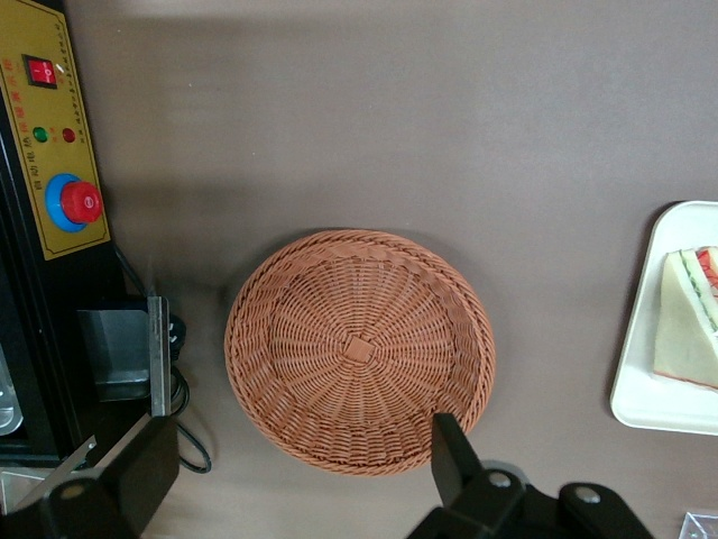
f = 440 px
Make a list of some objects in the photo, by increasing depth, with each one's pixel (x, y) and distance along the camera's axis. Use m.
1. black machine: [58, 261]; 0.423 m
2. sandwich: [687, 334]; 0.435 m
3. white rectangular plate: [641, 398]; 0.509 m
4. round wicker basket: [343, 348]; 0.511 m

